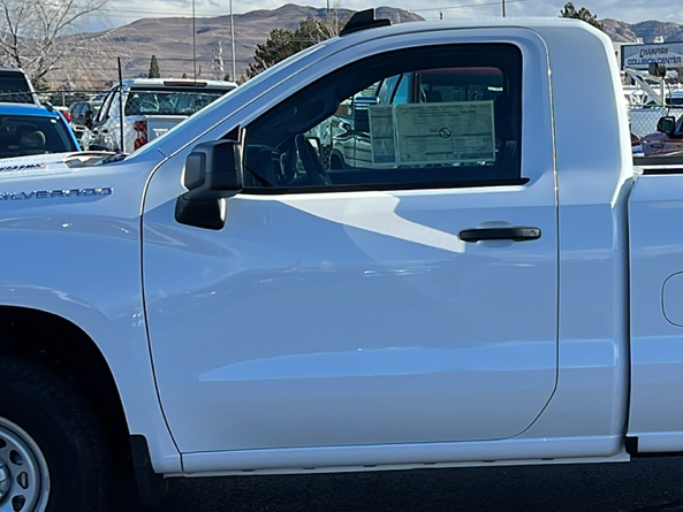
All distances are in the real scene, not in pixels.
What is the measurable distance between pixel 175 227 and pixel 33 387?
755mm

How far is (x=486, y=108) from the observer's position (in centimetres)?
499

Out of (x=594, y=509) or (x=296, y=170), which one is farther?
(x=594, y=509)

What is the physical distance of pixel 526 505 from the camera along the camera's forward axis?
611 centimetres

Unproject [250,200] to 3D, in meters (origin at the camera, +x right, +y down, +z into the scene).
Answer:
(-0.31, -0.19, 4.93)

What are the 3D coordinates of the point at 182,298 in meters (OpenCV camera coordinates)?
(-0.53, 0.15, 4.94)

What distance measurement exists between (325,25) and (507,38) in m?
63.0

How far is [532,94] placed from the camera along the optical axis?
4.97m

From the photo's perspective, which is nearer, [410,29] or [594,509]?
[410,29]

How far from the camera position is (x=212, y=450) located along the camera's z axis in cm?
504

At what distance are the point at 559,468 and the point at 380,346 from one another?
7.07ft

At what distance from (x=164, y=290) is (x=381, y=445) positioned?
36.3 inches

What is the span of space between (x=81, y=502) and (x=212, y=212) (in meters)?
1.15

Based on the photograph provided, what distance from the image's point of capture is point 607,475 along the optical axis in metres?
6.52

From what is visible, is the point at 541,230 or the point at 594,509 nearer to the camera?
the point at 541,230

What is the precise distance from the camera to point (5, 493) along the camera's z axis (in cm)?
523

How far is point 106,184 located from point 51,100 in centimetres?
3949

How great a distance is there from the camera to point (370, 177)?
16.4ft

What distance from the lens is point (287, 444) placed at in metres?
5.02

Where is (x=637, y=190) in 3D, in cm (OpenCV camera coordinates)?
(103, -23, 482)

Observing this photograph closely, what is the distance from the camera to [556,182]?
485 cm
